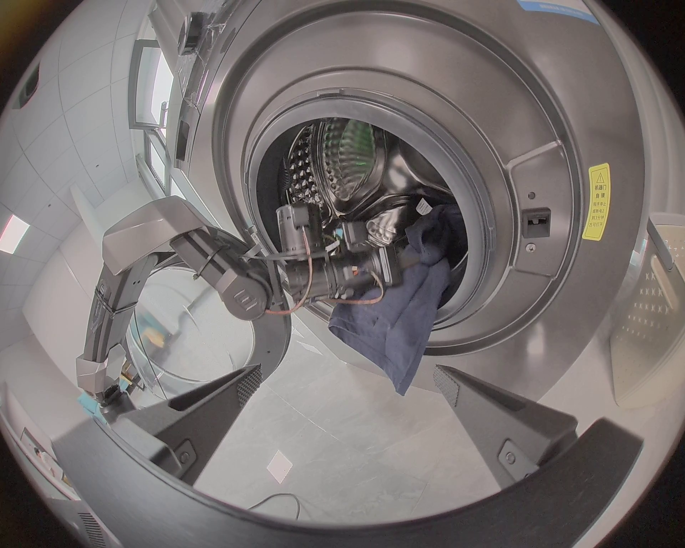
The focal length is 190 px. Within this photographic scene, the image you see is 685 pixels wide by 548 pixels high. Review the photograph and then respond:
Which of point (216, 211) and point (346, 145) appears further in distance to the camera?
point (346, 145)

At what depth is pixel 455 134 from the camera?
0.090 metres

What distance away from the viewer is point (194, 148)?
8.52 inches

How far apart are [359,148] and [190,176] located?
15.15 inches

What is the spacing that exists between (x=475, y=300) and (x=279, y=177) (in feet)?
0.990

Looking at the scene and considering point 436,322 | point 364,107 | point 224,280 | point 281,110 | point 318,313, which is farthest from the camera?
point 318,313

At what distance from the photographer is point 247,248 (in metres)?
0.327

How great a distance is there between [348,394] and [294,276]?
0.515 metres

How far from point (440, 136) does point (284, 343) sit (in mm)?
445

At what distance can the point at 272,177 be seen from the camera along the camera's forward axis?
0.774 ft

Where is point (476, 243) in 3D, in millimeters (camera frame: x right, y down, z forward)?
(108, -24, 130)

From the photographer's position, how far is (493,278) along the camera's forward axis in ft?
0.461

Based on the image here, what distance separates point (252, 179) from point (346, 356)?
54.6 centimetres

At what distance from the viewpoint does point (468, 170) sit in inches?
3.92

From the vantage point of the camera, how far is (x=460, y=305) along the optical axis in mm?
184

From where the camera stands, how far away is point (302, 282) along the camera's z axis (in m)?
0.198

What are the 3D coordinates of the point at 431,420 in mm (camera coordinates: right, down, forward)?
(220, 369, 359)

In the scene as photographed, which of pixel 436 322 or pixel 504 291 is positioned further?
pixel 436 322

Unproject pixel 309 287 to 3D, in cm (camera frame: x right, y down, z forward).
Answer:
(-3.7, 1.5, 19.8)

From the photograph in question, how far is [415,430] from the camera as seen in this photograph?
358mm

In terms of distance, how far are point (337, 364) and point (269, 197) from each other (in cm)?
60.8

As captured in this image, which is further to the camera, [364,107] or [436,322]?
[436,322]

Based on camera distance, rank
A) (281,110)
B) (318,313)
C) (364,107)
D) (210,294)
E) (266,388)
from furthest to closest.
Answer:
(266,388), (318,313), (210,294), (281,110), (364,107)
